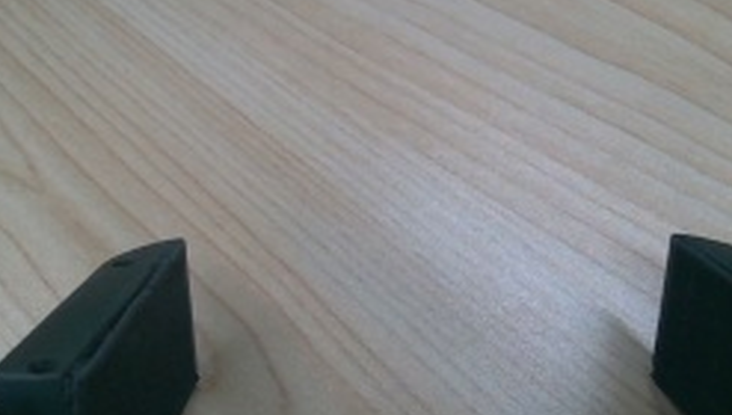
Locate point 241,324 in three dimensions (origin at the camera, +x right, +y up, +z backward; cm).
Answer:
(-2.0, -1.9, -10.3)

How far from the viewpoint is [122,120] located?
12.7cm

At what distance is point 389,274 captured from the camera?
4.25 inches

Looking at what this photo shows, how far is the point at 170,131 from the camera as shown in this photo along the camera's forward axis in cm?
12.5

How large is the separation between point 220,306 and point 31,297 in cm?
3.2

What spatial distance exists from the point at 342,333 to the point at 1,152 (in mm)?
75

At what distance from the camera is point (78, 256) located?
0.110m

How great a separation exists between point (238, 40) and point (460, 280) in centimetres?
7.2

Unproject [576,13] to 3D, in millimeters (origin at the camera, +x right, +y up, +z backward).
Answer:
(47, 43, -144)

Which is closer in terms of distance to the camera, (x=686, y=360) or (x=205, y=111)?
(x=686, y=360)

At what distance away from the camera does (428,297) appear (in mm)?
105

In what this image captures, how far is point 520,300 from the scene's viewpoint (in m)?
0.106

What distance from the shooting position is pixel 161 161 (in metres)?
0.121

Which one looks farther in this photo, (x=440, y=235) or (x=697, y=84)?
(x=697, y=84)

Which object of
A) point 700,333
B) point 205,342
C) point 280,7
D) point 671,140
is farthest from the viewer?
point 280,7

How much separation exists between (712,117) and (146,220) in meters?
0.111

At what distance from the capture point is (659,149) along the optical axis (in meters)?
0.124

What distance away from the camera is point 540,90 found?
132 millimetres

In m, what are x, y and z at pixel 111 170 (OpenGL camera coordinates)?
(-0.047, 0.007, -0.120)

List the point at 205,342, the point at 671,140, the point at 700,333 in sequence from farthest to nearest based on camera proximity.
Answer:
the point at 671,140
the point at 205,342
the point at 700,333

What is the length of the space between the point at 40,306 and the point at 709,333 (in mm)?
102
